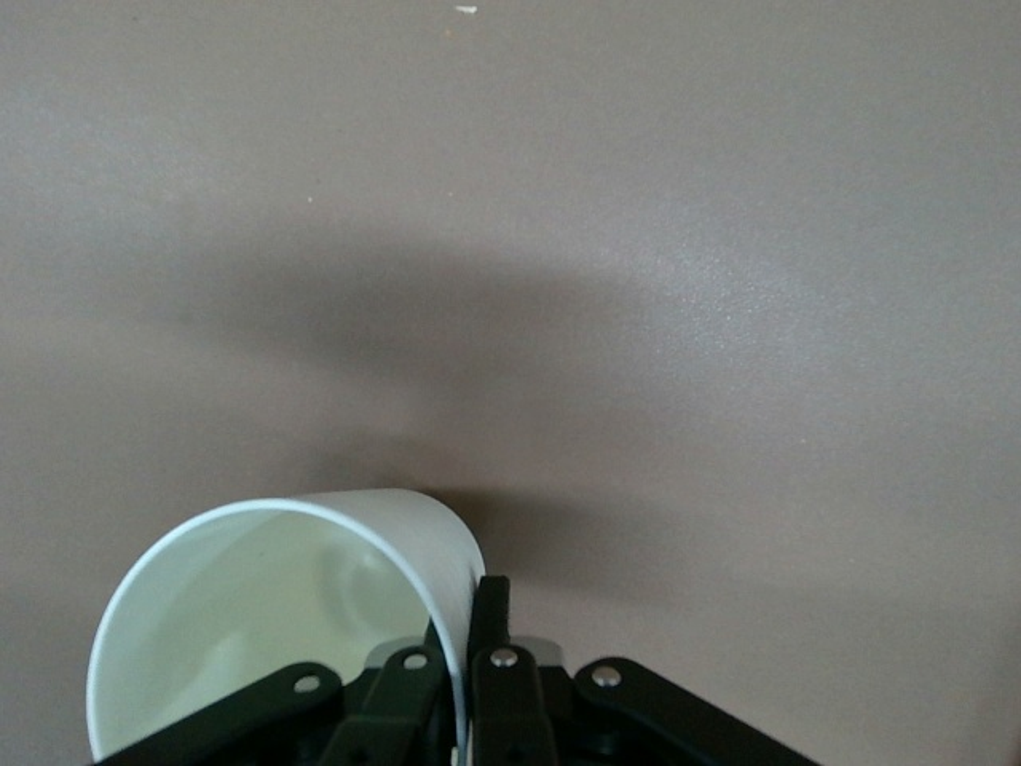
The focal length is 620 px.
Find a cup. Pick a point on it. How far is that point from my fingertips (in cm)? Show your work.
Where the fingertips would meet: at (473, 610), depth ≈ 16.4 cm
Cup: at (260, 586), depth ≈ 18.1 cm
Ahead = object depth - fingertip depth = 18.1 - 16.4 = 1.7 cm
Right of the fingertips ≈ -6.4 cm
Down from the fingertips ≈ -0.1 cm
Straight-line distance = √(ahead² + right² + down²) = √(1.7² + (-6.4)² + (-0.1)²) = 6.6 cm
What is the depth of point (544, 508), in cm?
19.5
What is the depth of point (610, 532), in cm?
19.4
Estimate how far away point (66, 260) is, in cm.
19.9
